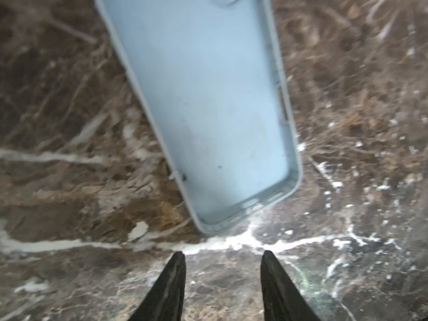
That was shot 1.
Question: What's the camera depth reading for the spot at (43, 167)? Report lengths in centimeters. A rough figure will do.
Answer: That's 9 cm.

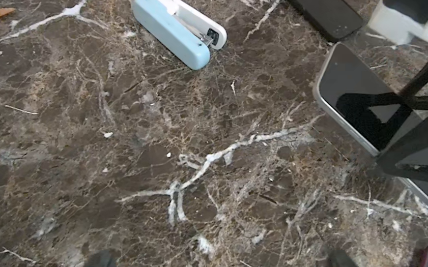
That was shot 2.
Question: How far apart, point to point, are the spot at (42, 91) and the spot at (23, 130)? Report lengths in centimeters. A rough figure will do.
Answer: Just about 4 cm.

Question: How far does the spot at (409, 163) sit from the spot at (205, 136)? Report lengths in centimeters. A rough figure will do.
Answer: It comes to 17 cm.

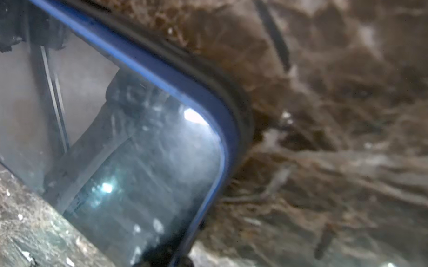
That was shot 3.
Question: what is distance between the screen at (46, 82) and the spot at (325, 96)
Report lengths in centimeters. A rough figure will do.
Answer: That's roughly 7 cm.

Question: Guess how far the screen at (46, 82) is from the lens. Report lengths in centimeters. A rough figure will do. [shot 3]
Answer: It's about 8 cm away.

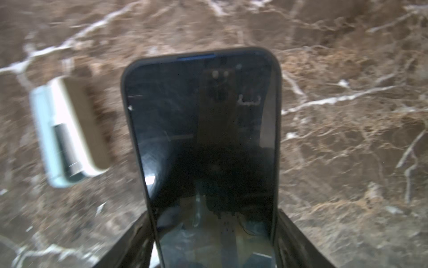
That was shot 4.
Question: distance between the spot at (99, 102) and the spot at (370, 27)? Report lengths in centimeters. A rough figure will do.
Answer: That's roughly 30 cm.

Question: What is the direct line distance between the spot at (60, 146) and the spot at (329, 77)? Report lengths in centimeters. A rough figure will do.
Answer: Roughly 28 cm.

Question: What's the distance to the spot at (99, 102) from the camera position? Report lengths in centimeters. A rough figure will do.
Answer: The spot at (99, 102) sits about 17 cm away.

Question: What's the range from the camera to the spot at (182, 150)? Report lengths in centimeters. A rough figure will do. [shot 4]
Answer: 8 cm.

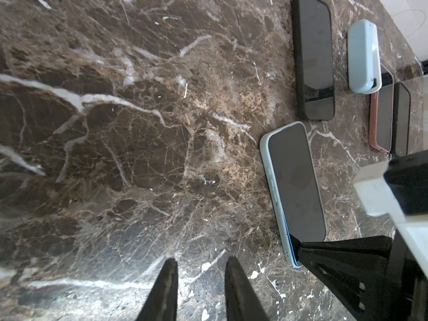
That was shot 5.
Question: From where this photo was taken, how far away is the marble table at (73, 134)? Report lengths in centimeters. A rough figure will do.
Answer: 12 cm or so.

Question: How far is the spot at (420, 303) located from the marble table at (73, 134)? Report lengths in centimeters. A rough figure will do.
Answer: Looks like 25 cm.

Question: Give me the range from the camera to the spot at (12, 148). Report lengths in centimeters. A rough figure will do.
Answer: I'd estimate 11 cm.

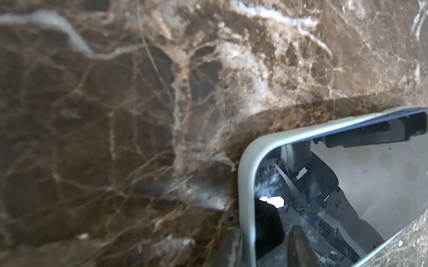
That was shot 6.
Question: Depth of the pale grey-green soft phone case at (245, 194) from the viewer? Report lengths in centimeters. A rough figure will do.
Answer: Around 9 cm.

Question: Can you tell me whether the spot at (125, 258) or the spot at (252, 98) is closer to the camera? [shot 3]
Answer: The spot at (252, 98), I think.

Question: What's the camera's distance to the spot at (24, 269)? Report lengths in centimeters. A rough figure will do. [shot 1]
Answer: 9 cm.

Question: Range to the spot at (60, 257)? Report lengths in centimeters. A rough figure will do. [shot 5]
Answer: The depth is 12 cm.

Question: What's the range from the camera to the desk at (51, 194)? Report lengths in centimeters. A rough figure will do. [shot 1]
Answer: The camera is 9 cm from the desk at (51, 194).

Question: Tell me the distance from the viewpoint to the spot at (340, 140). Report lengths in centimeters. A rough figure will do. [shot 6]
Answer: Estimated at 11 cm.

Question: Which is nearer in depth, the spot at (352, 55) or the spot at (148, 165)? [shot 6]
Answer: Should be the spot at (148, 165).

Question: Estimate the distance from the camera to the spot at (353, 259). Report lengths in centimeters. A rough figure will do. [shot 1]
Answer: Its depth is about 16 cm.

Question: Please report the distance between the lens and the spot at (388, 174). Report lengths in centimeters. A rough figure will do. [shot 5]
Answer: It's about 14 cm away.

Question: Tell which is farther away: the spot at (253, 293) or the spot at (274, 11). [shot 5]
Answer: Looks like the spot at (274, 11).

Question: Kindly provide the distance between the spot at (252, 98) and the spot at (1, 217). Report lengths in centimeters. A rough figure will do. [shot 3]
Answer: Straight line: 16 cm.

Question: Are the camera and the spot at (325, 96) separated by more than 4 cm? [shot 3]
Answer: Yes

